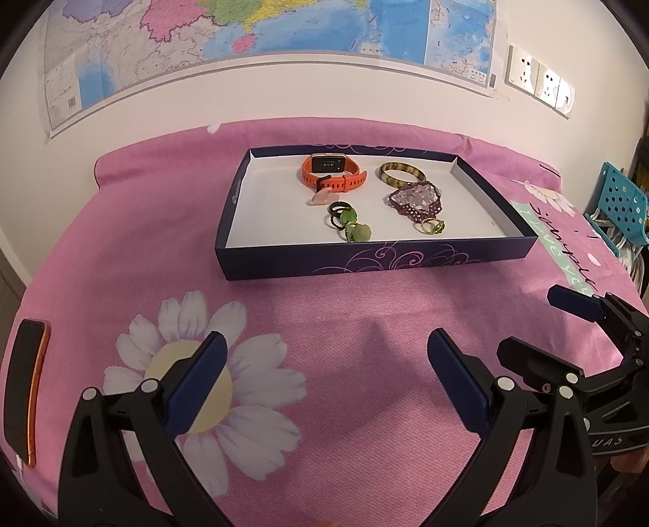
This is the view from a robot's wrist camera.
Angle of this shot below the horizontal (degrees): 47 degrees
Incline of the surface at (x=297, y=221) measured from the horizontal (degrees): 1 degree
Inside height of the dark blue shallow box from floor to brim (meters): 0.029 m
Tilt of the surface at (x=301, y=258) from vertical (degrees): 2 degrees
